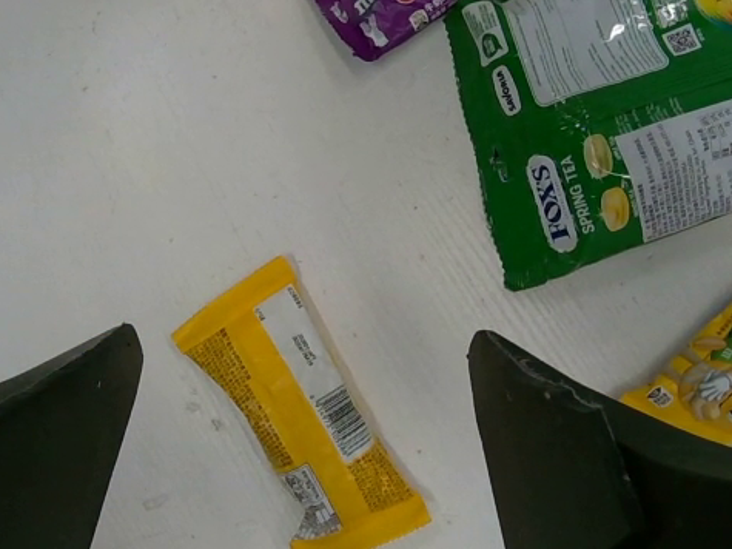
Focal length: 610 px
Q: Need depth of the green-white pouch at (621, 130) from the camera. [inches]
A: 10.2 inches.
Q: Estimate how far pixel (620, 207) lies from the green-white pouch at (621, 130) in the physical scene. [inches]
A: 1.3 inches.
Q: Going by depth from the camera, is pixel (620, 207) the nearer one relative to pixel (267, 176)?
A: Yes.
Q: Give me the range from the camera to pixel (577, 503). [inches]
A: 3.5 inches.
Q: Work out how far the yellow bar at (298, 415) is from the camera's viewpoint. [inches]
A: 10.6 inches.
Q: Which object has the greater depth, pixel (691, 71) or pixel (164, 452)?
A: Pixel (164, 452).
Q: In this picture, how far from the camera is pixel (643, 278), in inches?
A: 11.1 inches.
